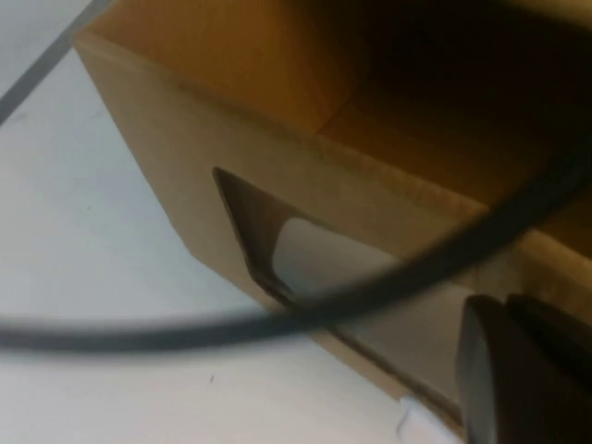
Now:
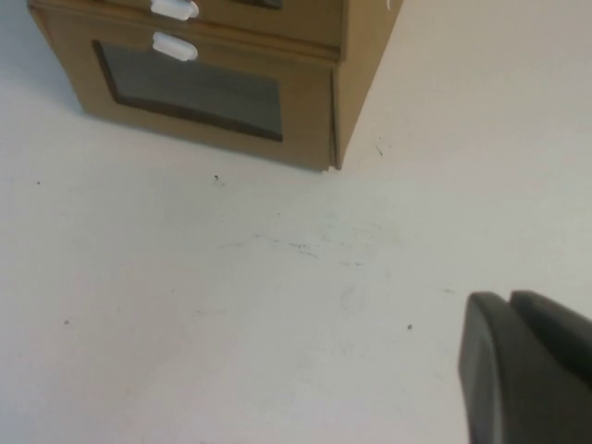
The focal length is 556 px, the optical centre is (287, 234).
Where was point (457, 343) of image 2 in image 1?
out of view
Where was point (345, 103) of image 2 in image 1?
out of view
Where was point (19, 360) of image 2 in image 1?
out of view
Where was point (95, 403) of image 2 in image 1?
out of view
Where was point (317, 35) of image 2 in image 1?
out of view
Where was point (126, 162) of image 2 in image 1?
[340, 376]
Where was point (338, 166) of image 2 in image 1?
out of view
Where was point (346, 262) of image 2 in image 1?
out of view
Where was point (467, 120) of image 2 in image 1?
out of view
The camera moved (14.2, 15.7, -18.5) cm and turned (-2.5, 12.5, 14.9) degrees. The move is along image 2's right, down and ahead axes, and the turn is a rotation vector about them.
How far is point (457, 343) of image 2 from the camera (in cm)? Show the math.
In image 1: out of view, so can't triangulate
Estimated depth ≈ 45.8 cm
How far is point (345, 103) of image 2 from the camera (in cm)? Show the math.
In image 1: out of view, so can't triangulate
Estimated depth ≈ 49.0 cm
